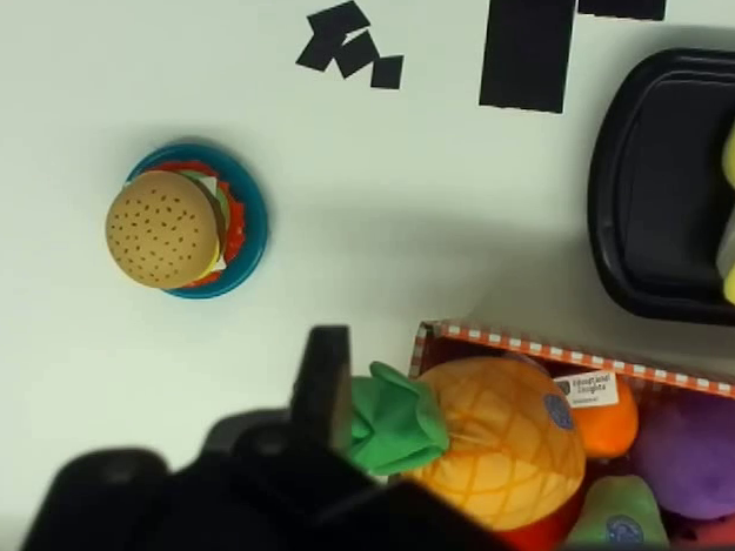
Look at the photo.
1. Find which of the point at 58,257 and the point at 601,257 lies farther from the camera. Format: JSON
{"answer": "point at 58,257"}
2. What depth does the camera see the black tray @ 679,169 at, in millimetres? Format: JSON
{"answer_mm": 502}
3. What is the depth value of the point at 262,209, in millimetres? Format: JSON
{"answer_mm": 547}
